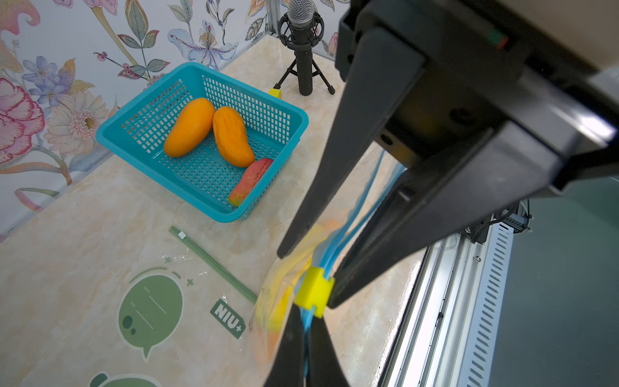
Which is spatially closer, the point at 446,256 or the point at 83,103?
the point at 446,256

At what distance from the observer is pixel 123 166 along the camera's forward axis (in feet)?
1.64

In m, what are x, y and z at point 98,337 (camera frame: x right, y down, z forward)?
(-0.336, 0.226, 0.349)

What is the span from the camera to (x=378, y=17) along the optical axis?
63 mm

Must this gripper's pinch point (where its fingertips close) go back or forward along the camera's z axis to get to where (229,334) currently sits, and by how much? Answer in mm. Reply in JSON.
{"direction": "forward", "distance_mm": 259}

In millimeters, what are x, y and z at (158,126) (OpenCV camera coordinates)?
(-339, -132, 496)

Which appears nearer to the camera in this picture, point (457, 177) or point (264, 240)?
point (457, 177)

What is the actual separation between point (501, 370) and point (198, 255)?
53.2cm

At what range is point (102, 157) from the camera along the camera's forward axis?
527 millimetres

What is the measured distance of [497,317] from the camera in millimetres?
368

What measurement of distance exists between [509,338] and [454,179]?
1.532 ft

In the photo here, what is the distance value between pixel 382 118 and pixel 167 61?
2.266ft

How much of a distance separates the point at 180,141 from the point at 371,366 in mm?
533

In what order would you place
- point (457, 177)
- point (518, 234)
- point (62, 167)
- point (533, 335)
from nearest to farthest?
point (457, 177), point (533, 335), point (518, 234), point (62, 167)

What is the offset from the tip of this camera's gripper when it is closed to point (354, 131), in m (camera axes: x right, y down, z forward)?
(0.016, -0.069, -0.022)

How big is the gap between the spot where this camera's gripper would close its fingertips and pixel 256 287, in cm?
32.4

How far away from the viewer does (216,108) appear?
1.855 feet

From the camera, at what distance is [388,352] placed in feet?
1.13

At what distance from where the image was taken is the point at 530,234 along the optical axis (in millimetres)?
435

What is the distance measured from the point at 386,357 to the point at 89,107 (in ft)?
2.41

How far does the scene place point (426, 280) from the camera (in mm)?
395

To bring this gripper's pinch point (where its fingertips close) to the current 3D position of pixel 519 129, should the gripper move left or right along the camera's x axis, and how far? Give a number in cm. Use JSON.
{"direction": "right", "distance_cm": 5.6}

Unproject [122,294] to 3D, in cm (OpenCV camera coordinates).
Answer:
(-32.2, 17.4, 37.8)

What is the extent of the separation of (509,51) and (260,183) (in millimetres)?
341

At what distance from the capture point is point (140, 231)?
429 millimetres

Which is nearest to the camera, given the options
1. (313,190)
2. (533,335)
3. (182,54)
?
(313,190)

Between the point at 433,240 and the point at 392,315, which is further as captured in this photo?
the point at 392,315
